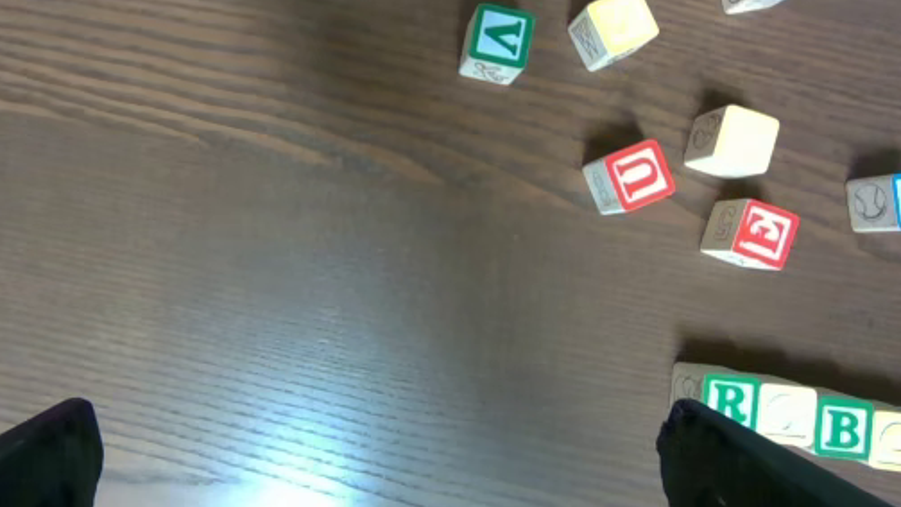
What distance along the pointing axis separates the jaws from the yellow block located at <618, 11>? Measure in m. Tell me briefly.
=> Still 0.25 metres.
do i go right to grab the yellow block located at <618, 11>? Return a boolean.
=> True
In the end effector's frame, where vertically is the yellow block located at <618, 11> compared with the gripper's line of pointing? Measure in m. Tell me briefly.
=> A correction of 0.04 metres up.
